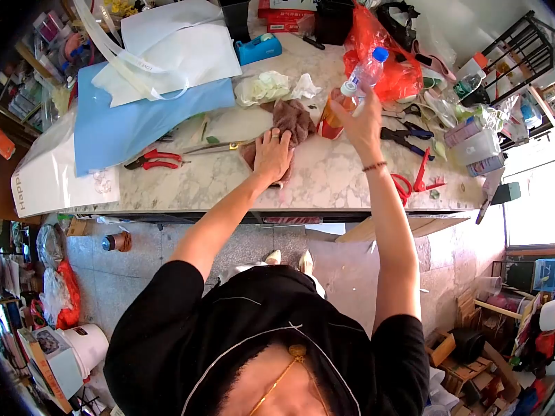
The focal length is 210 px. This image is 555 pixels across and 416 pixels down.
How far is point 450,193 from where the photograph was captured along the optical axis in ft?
1.68

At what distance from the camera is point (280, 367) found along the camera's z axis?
169 mm

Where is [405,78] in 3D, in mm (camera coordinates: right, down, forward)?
(395, -420, 495)

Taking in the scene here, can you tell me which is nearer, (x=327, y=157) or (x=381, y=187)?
(x=381, y=187)

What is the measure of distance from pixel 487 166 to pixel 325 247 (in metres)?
1.10

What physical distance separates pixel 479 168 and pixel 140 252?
1.93 metres

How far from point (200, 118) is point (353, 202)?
459 mm

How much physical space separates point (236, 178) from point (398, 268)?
397 mm

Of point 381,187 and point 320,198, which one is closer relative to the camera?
point 381,187

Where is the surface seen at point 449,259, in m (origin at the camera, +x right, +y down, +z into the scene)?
(1.466, 0.433, 1.355)

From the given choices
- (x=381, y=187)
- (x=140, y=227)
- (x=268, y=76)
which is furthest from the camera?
(x=140, y=227)

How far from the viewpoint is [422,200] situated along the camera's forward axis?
503 millimetres

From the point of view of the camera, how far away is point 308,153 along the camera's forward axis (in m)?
0.52

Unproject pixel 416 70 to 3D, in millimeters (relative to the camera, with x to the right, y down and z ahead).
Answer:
(451, -474, 491)

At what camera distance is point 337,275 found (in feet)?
4.39

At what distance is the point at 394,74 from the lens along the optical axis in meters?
0.50

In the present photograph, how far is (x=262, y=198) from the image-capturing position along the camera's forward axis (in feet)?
1.64

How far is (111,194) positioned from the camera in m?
0.47

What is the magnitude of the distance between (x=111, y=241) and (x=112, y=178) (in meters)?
1.01

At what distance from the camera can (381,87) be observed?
1.628 ft

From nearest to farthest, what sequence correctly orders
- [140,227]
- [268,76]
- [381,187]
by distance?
1. [381,187]
2. [268,76]
3. [140,227]

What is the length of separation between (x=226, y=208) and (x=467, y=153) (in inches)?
28.00

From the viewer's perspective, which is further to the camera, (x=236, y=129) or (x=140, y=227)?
(x=140, y=227)
